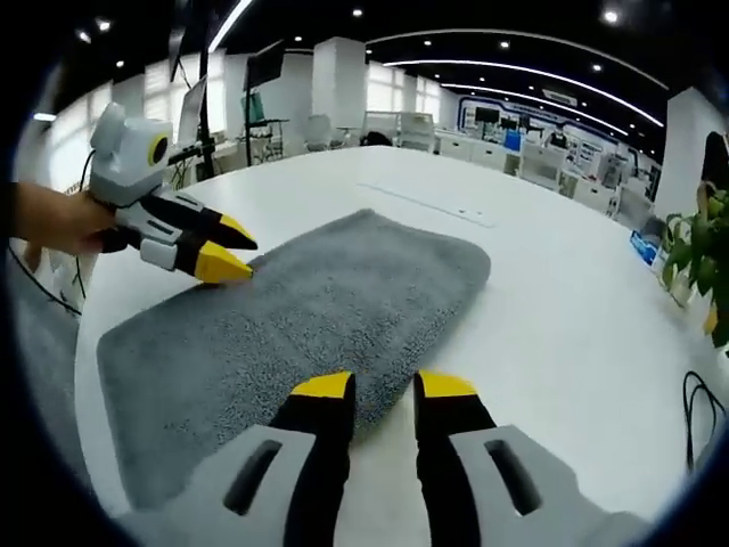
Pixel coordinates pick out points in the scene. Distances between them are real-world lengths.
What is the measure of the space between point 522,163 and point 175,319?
278.4 centimetres

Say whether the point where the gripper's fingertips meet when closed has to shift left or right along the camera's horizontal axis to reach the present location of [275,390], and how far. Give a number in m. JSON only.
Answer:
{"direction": "left", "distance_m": 0.068}

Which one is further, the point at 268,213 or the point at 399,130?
the point at 399,130

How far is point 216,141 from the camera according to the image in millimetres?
2146

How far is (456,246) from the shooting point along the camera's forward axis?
232mm

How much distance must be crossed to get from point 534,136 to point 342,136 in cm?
285.5

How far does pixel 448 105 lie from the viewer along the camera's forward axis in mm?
5589

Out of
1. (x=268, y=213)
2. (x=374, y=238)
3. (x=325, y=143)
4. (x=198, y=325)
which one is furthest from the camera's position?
(x=325, y=143)

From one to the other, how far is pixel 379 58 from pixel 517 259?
6.35m

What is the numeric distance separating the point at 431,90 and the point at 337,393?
24.619 ft

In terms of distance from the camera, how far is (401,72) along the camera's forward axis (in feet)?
15.64

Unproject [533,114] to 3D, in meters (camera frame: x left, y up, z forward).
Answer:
(-4.286, 4.142, 4.583)

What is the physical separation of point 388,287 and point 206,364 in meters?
0.15

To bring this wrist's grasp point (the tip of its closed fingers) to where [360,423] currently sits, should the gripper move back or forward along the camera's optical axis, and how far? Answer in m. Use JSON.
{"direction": "back", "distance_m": 0.022}

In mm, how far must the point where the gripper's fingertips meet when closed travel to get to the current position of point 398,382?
11

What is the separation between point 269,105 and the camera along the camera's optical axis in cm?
356.9

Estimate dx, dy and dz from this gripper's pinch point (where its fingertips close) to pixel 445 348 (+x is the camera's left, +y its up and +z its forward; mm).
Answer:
(-39, -6, 37)

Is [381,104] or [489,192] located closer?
[489,192]

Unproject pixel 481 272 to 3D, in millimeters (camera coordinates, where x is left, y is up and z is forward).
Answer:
(-96, -7, 208)

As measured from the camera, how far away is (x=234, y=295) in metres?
0.17

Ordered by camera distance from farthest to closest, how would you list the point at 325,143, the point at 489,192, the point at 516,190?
the point at 325,143, the point at 516,190, the point at 489,192

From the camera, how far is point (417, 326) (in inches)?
5.98

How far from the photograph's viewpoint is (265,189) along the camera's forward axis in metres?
0.46

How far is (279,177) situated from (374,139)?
223.4 cm

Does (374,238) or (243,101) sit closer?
(374,238)

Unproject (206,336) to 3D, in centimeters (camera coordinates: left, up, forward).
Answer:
(12.2, -5.1, 13.5)

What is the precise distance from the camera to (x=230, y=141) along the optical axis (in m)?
2.11
